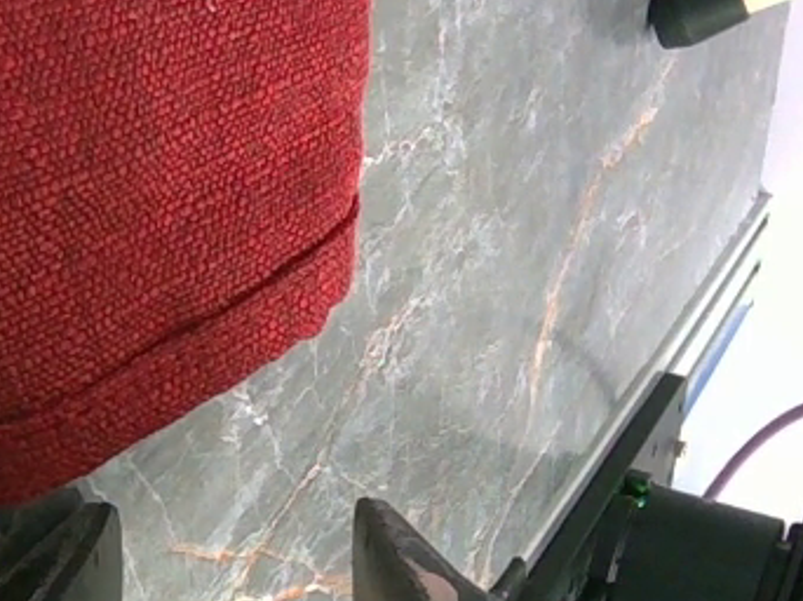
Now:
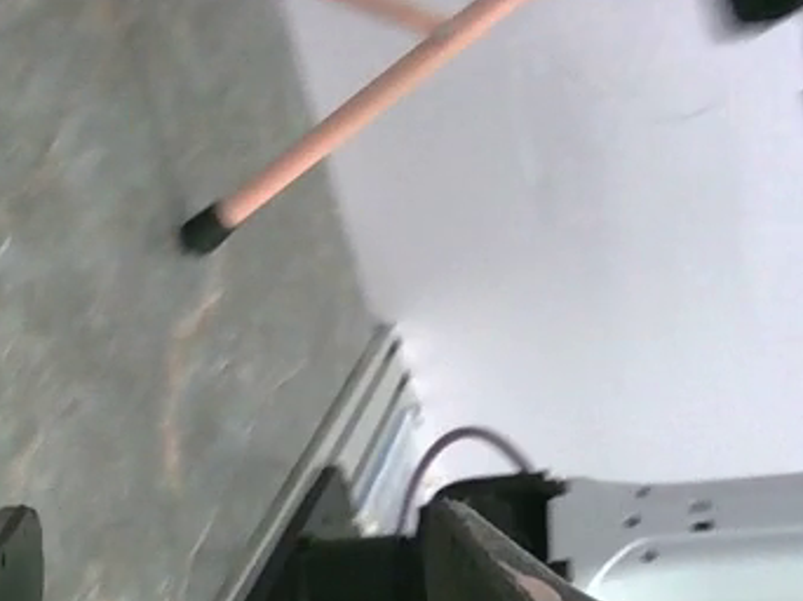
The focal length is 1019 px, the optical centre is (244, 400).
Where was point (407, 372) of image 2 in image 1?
[760, 259]
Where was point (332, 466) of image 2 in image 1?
[671, 375]
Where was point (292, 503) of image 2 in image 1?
[617, 427]
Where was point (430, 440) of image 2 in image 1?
[752, 351]
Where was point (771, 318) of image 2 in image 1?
out of view
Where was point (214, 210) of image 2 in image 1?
out of view
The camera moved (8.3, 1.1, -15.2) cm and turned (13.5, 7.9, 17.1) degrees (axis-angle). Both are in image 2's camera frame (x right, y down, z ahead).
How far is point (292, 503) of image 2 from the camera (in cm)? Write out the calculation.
Match in image 1: (617, 427)
Lens distortion: small
Corrected for the turn = (617, 427) rotated by (-13.5, -7.9, -17.1) degrees = (499, 574)
Parallax in x = 499 - 292 = 207 px
Pixels from centre = 499 - 244 = 255 px
Depth = (focal length · move right - pixels from centre · move ahead) / parallax = (1019 · 8.3 - 255 · (-15.2)) / 207 = (8457.7 - (-3876)) / 207 = 12333.7 / 207 = 59.6 cm
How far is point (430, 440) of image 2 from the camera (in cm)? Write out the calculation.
Match in image 1: (752, 351)
Lens distortion: small
Corrected for the turn = (752, 351) rotated by (-13.5, -7.9, -17.1) degrees = (589, 466)
Parallax in x = 589 - 430 = 159 px
Pixels from centre = 589 - 244 = 345 px
Depth = (focal length · move right - pixels from centre · move ahead) / parallax = (1019 · 8.3 - 345 · (-15.2)) / 159 = (8457.7 - (-5244)) / 159 = 13701.7 / 159 = 86.2 cm
